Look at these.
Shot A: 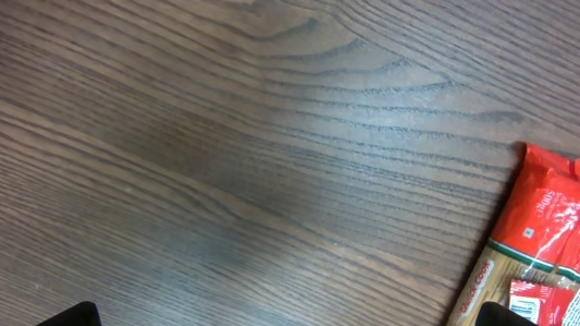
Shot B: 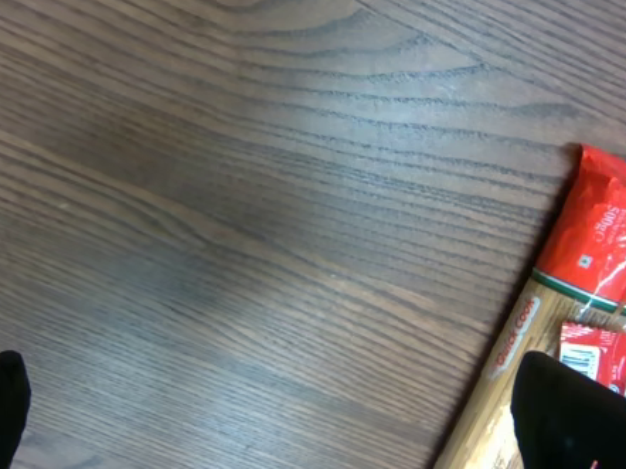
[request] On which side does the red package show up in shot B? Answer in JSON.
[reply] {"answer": "right"}
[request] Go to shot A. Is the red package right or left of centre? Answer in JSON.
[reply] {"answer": "right"}
